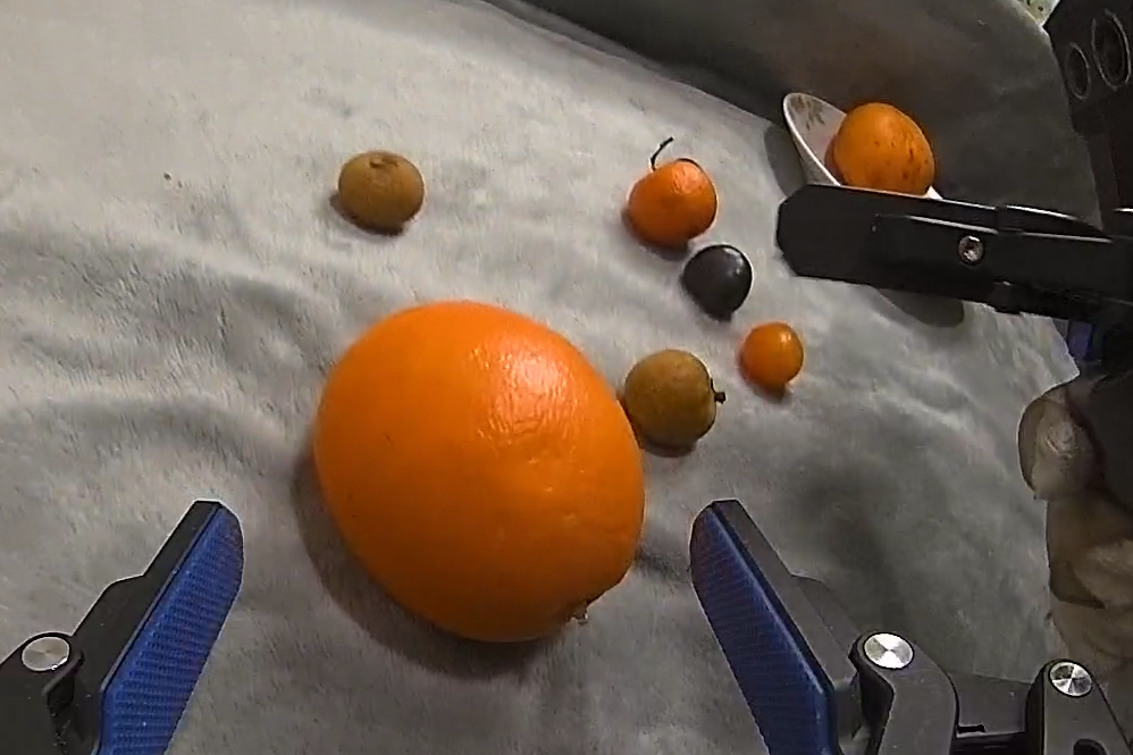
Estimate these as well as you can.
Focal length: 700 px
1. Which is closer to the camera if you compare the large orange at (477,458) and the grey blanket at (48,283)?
the large orange
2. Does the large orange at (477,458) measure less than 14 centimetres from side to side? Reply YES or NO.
YES
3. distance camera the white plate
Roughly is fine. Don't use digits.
forty-two centimetres
